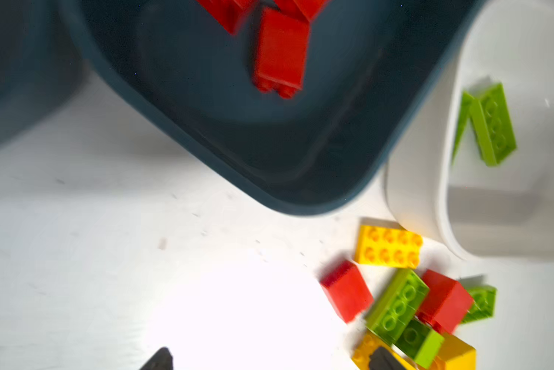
If the robot moves its gripper to the right, does the gripper move away from the yellow lego located at (388,247)? (Y/N) N
do the fingertips overshoot the yellow lego located at (388,247) when the gripper goes 20 cm forward? (Y/N) Y
Image-frame direction for moving the red plastic brick located at (344,285) into line with the gripper: left or right? left
Advancing 20 cm: do the gripper fingertips pass the red plastic brick located at (344,285)? (Y/N) Y
